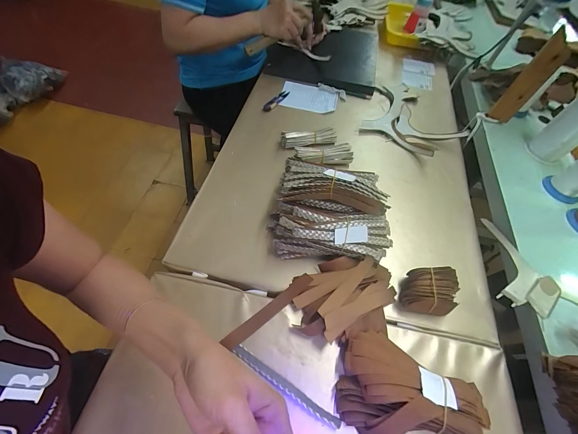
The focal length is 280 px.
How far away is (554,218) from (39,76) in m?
2.186

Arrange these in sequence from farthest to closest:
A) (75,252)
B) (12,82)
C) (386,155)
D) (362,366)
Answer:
1. (12,82)
2. (386,155)
3. (362,366)
4. (75,252)

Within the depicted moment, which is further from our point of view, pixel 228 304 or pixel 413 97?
pixel 413 97

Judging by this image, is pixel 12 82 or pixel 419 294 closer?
pixel 419 294

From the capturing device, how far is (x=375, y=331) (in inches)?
14.82

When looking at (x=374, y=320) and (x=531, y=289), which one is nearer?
(x=374, y=320)

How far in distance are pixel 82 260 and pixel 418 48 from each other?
36.36 inches

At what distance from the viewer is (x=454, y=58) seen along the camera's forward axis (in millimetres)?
791

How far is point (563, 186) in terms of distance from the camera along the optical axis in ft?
1.730

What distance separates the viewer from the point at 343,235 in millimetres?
415

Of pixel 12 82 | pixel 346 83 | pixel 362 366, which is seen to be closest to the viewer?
pixel 362 366

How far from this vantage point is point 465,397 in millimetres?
335

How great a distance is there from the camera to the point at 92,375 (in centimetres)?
40.4

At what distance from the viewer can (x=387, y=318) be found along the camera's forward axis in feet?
1.386

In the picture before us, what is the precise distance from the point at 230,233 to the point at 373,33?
0.746m

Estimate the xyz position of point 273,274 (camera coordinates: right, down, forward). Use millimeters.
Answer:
(-24, 92, 442)

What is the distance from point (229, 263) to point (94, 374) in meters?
0.249

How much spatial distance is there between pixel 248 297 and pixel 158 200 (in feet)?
3.495

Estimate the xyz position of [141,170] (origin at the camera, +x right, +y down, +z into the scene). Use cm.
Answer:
(-75.3, -23.8, 140.5)

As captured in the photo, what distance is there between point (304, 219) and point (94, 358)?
1.245ft

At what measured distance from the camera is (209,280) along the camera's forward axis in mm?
420

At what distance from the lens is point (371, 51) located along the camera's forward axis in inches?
28.85

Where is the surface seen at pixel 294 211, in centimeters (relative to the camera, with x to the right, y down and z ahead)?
(0.9, -0.9, 43.7)
